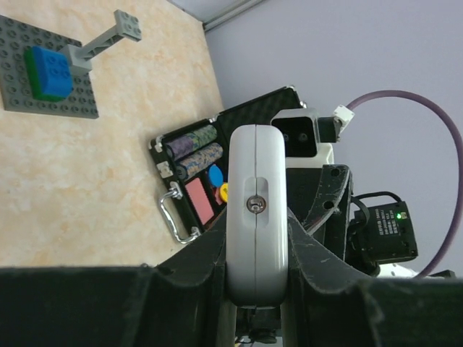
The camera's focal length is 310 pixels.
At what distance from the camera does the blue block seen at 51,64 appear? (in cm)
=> 40
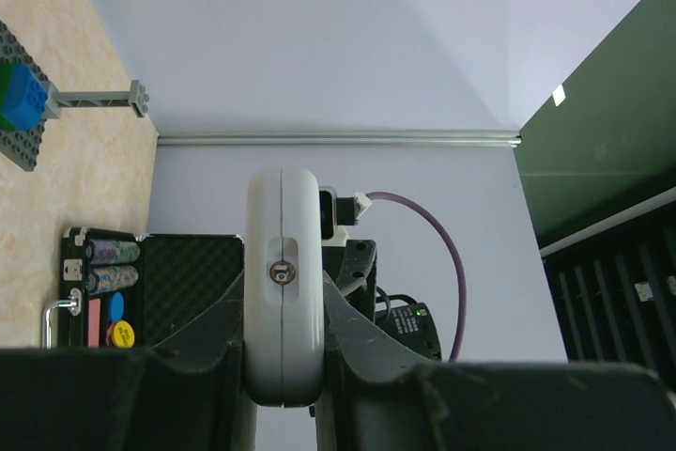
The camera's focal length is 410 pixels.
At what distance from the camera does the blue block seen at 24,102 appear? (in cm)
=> 41
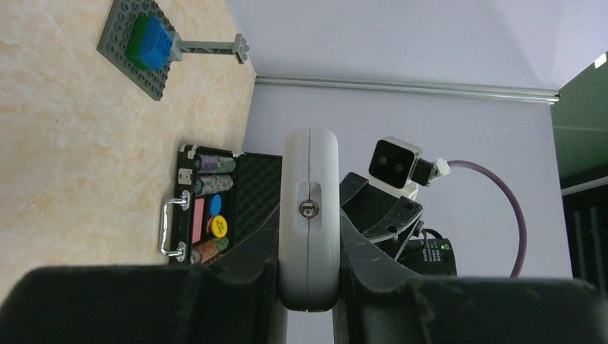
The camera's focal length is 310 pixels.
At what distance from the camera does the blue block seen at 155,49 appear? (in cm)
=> 41
